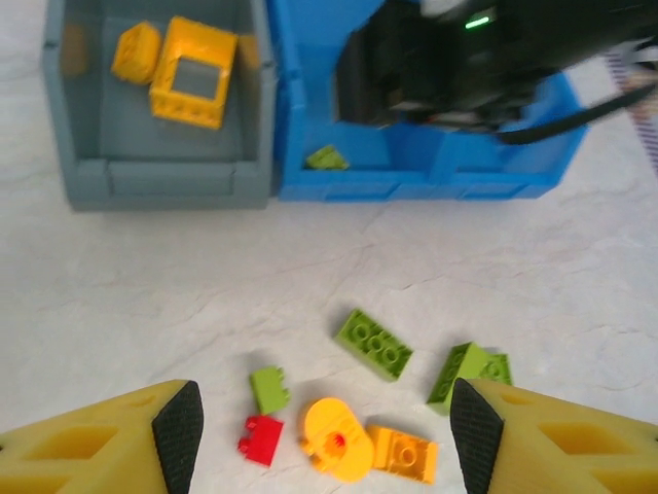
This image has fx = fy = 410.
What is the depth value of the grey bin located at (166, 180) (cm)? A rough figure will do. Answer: Its depth is about 31 cm.
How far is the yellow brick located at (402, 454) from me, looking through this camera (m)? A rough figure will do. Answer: Close to 0.33 m.
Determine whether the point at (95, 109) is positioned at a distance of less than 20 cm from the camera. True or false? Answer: False
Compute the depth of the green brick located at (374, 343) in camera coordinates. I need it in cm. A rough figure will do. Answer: 35 cm from the camera.
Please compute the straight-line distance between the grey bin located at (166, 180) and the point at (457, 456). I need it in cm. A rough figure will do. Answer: ~34 cm
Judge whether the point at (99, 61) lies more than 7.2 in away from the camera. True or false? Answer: True
